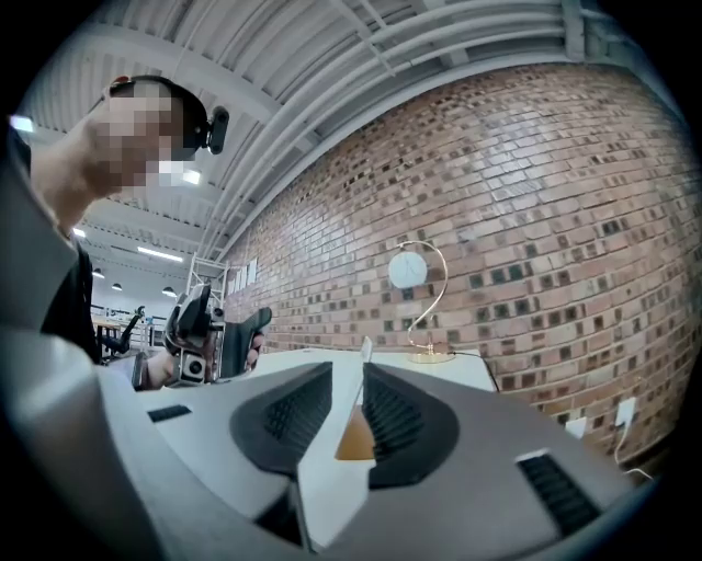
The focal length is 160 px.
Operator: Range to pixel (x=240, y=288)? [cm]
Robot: That's 189.4 cm.
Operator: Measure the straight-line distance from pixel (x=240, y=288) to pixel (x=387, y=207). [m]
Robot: About 2.003 m, straight-line.
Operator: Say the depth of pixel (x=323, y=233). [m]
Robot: Roughly 1.059 m.
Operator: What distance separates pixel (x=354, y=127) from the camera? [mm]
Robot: Depth: 1104 mm.
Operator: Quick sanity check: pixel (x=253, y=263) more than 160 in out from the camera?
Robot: no
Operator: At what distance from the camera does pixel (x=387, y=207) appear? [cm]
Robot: Maybe 78.6 cm.
